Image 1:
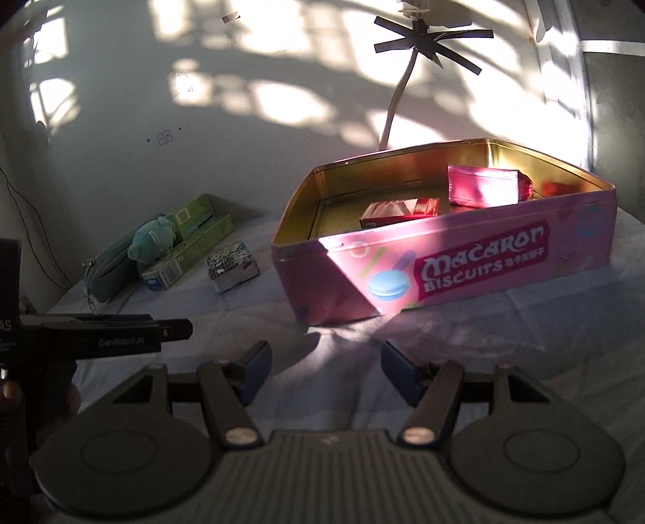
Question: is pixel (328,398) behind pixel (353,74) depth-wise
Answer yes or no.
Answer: No

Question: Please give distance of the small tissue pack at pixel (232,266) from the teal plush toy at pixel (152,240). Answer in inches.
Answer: I'd say 6.5 inches.

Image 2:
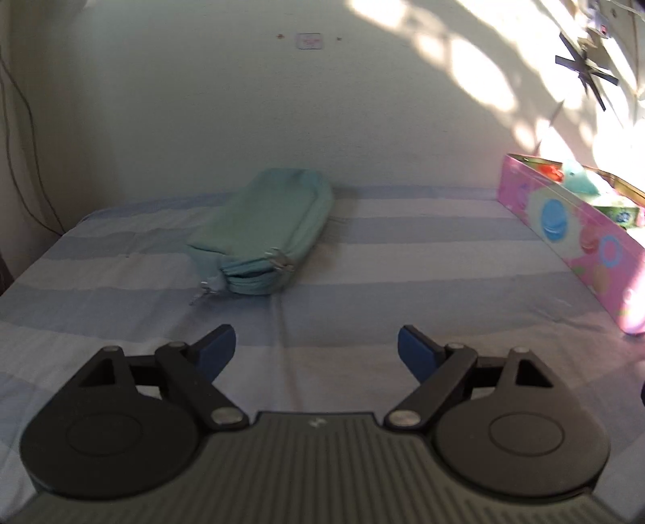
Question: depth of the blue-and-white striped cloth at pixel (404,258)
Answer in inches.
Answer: Roughly 10.4 inches from the viewpoint.

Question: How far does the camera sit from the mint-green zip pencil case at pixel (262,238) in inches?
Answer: It's roughly 10.0 inches from the lens.

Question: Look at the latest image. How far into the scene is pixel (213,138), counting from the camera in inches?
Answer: Maybe 15.6 inches.

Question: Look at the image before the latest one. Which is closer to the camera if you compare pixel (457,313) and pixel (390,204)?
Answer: It's pixel (457,313).

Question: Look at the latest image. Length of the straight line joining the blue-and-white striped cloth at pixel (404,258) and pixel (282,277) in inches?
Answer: 4.4 inches or so.

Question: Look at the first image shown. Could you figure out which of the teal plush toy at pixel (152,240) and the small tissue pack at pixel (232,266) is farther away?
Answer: The teal plush toy is the more distant one.

